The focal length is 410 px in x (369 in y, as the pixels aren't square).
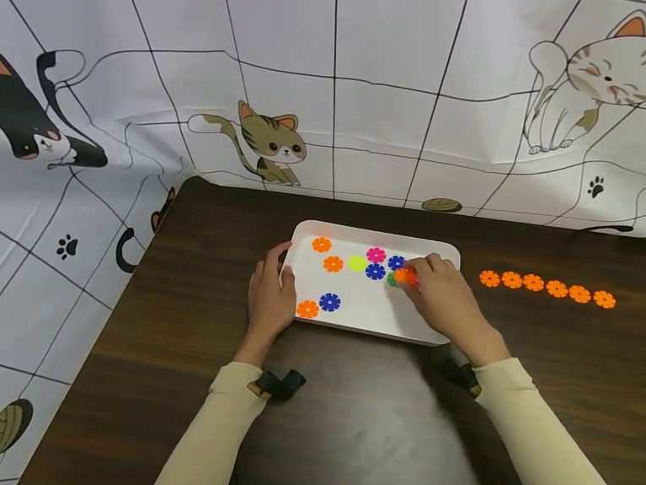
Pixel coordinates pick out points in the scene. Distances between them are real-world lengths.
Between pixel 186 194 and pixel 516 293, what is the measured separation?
23.80 inches

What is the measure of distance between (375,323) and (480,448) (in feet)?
0.717

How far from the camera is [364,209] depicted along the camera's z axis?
74.0cm

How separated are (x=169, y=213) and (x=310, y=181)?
27.1cm

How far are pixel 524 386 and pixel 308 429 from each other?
27.2 cm

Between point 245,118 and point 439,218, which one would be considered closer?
point 245,118

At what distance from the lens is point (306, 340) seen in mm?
600

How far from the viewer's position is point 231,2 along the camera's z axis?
0.412 meters

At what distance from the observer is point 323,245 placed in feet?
2.273

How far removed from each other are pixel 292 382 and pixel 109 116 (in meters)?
0.461

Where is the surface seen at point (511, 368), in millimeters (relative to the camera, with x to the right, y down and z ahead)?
(205, 152, 445)

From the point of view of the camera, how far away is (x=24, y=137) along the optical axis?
14.44 inches

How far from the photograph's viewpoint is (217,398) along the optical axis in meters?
0.469

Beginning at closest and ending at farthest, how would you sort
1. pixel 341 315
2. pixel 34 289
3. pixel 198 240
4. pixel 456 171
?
pixel 34 289, pixel 456 171, pixel 341 315, pixel 198 240

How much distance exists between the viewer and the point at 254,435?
53.6cm

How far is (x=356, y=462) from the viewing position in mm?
517

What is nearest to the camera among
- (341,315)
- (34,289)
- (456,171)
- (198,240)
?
(34,289)

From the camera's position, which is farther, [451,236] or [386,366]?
[451,236]

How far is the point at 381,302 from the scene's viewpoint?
633mm

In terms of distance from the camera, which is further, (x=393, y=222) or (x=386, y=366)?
(x=393, y=222)

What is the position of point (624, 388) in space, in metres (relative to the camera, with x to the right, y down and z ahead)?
(0.416, 0.222, 0.560)

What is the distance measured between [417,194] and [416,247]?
0.107 metres

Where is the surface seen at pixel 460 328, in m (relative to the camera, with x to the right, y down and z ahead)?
(0.165, 0.114, 0.486)
